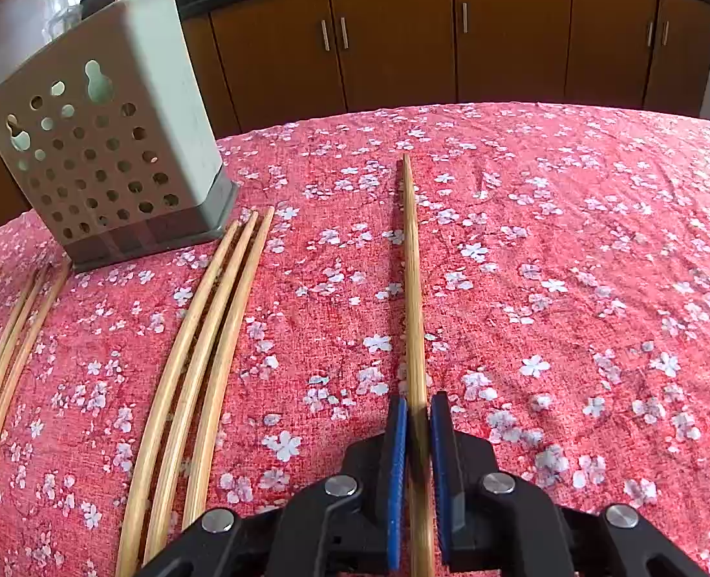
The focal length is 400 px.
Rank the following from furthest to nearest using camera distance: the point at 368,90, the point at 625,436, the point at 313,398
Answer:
the point at 368,90 → the point at 313,398 → the point at 625,436

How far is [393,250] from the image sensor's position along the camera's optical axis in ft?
0.608

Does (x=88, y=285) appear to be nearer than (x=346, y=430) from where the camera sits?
No

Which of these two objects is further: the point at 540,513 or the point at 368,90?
the point at 368,90

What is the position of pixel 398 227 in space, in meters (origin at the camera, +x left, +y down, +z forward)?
(-0.021, -0.030, 0.197)

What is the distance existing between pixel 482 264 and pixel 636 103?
1.628m

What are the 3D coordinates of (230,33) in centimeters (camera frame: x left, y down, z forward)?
(42.5, -79.8, 103.6)

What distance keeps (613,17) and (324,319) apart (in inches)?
60.29

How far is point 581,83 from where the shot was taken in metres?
1.155

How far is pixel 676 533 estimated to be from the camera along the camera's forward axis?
0.075 meters

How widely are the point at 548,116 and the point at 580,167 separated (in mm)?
83

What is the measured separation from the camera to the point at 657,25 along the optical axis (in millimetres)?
912

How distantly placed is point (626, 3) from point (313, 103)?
1183 mm

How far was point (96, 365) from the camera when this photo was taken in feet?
0.556

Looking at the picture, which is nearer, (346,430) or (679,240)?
(346,430)

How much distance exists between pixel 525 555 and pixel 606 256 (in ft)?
0.515

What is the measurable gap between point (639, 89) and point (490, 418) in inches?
66.01

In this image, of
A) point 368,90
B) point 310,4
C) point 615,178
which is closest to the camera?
point 615,178

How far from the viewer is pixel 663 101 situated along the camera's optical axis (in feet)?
3.765

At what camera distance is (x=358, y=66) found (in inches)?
45.49

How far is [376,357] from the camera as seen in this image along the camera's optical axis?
0.146 metres

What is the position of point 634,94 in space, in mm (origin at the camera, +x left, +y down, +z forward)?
(-1054, -795, 1150)

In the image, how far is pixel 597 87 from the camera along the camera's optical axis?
1.156 metres
